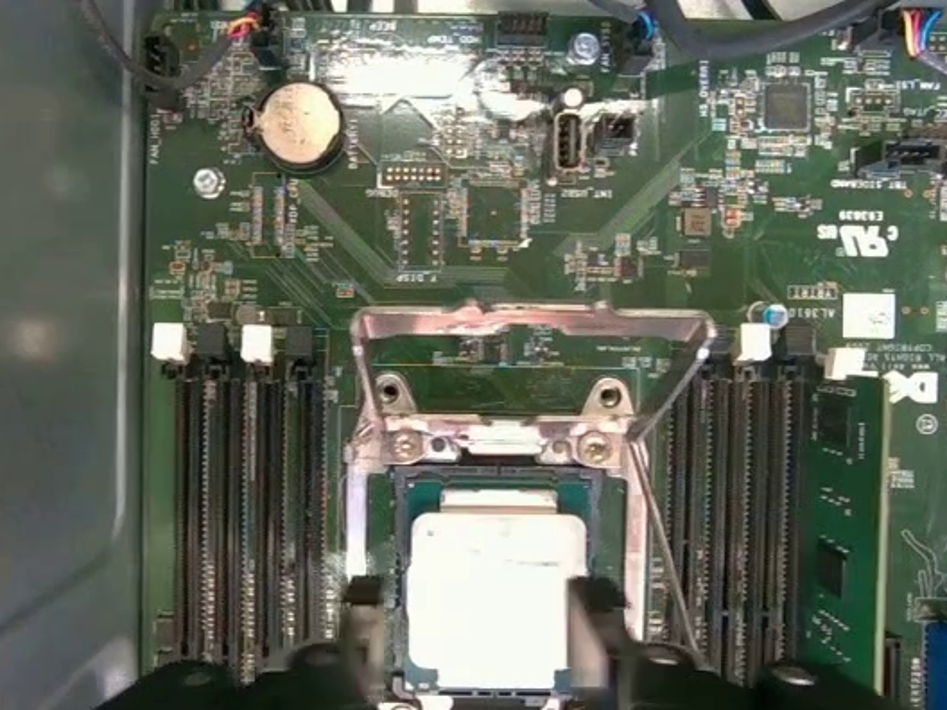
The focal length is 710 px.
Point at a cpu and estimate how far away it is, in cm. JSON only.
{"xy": [486, 581], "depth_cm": 17.4}
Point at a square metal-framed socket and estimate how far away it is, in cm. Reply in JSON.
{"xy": [408, 432], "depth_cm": 17.8}
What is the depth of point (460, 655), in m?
0.176
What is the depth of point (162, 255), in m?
0.181
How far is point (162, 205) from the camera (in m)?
0.181
